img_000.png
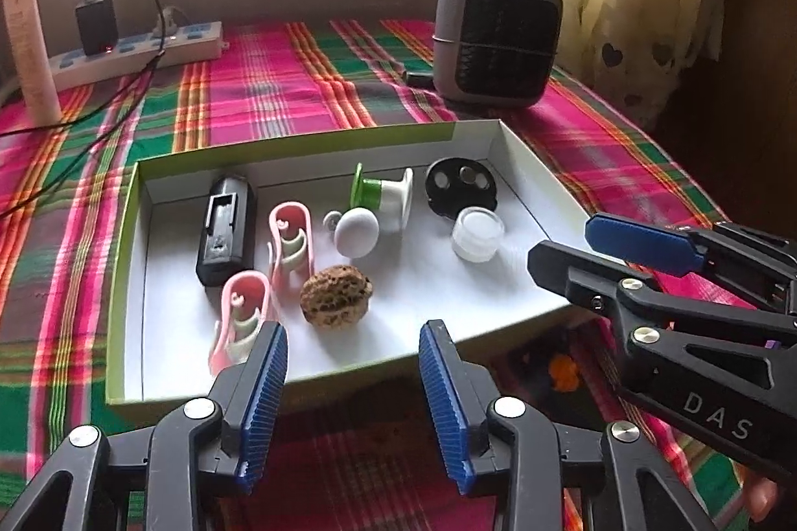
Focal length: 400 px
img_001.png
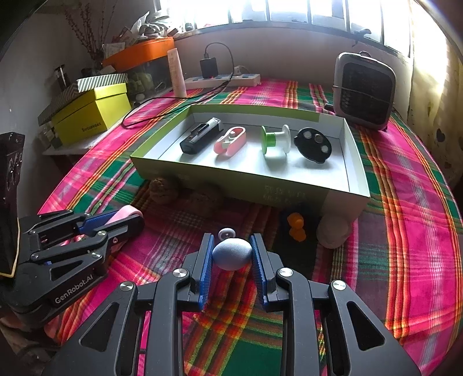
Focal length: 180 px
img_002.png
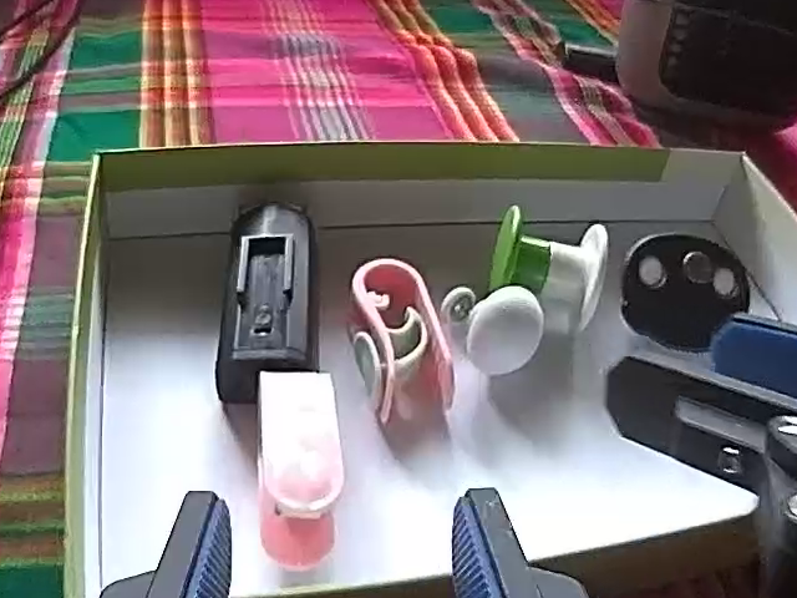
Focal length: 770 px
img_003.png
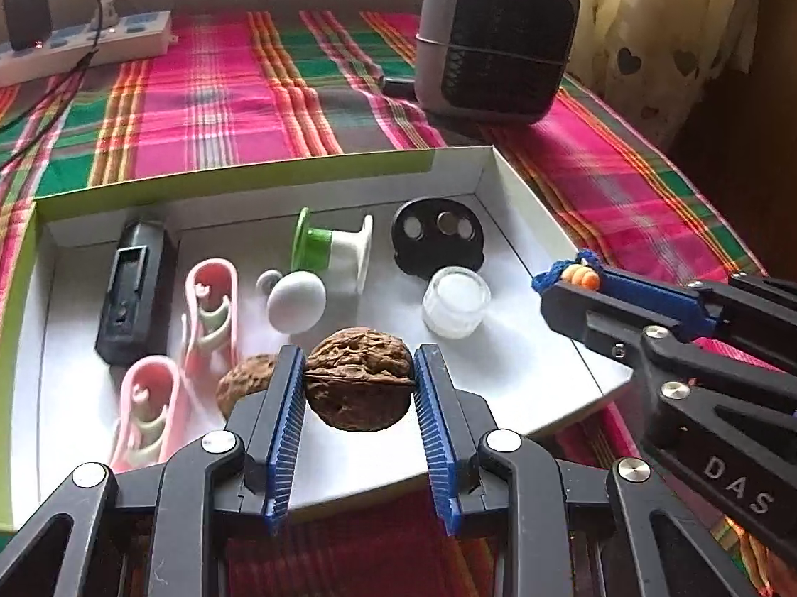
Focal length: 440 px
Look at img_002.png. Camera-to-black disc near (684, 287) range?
approx. 23.3 cm
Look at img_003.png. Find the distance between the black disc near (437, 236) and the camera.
approx. 20.1 cm
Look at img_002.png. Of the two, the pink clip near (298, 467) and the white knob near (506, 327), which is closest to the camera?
the pink clip
